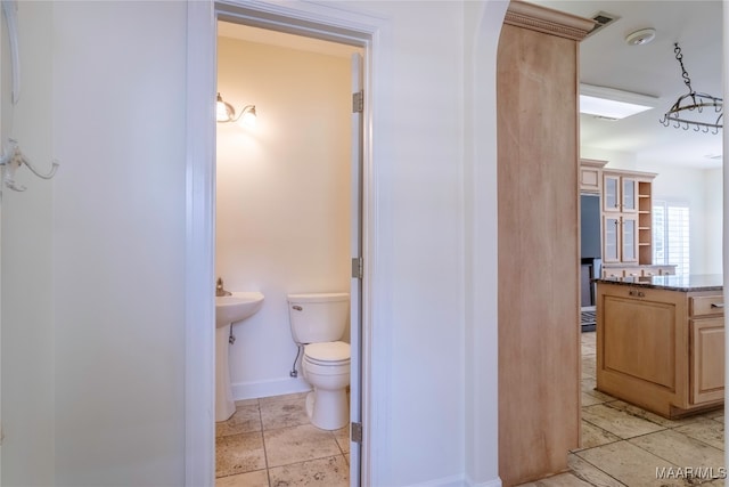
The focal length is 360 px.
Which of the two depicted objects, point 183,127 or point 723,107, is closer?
point 723,107

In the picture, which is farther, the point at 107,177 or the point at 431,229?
the point at 431,229

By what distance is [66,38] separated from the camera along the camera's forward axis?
46.3 inches

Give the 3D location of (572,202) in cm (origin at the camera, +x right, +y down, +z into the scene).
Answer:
(107, -21, 184)

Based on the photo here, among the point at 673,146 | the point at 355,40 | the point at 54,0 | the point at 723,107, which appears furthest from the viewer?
the point at 673,146

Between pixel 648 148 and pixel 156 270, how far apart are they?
7218mm

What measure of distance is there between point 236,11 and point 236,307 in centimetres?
154

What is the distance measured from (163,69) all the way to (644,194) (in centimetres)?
704

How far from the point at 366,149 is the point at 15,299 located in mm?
1254

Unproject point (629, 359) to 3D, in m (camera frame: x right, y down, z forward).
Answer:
(1.95, 0.85, 2.63)

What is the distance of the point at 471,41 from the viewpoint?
1571mm

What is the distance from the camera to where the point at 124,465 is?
1232 millimetres

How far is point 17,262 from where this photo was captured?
1.02 m

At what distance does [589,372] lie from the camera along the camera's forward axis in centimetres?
336

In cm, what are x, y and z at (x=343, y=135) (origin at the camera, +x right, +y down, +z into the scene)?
(-17, -87, 289)

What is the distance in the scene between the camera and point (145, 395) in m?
1.25

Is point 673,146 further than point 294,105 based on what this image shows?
Yes

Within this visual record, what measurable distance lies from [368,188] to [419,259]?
1.24 ft

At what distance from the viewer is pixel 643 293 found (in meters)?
2.54

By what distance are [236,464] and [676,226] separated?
831cm

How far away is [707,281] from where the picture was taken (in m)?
2.67

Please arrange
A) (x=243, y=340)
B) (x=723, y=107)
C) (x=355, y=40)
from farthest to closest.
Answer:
1. (x=243, y=340)
2. (x=355, y=40)
3. (x=723, y=107)

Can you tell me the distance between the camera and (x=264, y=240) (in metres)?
2.72
